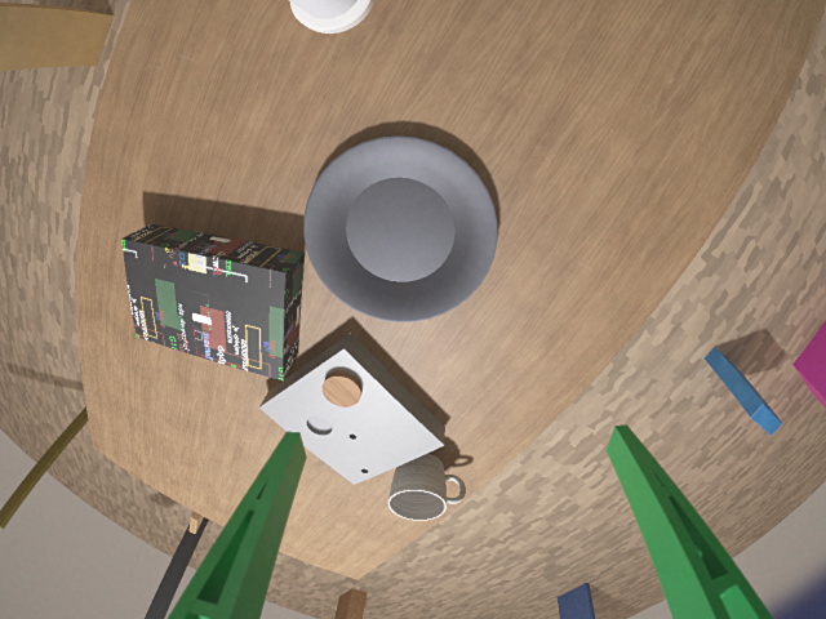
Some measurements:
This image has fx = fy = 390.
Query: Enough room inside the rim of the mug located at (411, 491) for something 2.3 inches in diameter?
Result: Yep
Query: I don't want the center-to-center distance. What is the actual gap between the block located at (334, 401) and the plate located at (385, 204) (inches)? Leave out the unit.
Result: 1.8
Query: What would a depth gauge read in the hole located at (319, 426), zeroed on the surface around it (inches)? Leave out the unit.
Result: 0.3
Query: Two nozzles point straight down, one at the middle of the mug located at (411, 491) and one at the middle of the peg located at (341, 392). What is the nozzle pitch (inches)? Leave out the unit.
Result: 9.1
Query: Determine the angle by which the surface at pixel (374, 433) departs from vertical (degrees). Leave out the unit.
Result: 90
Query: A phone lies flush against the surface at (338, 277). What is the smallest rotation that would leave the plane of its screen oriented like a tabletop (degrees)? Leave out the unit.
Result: 20
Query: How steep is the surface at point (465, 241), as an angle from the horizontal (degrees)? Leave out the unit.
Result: 20
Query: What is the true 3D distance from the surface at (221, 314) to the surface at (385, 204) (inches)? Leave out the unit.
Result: 9.4
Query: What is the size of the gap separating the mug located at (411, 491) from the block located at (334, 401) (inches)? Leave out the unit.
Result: 0.5
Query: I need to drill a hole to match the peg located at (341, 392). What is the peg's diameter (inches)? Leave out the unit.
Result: 2.1
